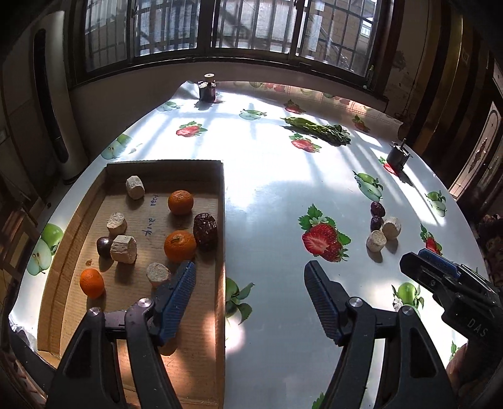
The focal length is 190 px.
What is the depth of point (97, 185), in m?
0.229
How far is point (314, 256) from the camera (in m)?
0.226
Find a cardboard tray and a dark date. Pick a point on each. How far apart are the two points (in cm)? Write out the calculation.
Cardboard tray: at (196, 366), depth ≈ 13.0 cm
Dark date: at (205, 223), depth ≈ 21.0 cm
Difference across the image ≈ 12.9 cm
Depth difference = 21.0 - 13.0 = 8.0 cm
Straight-line distance = √(difference across the image² + depth difference²) = √(12.9² + 8.0²) = 15.2 cm
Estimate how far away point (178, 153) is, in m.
0.342
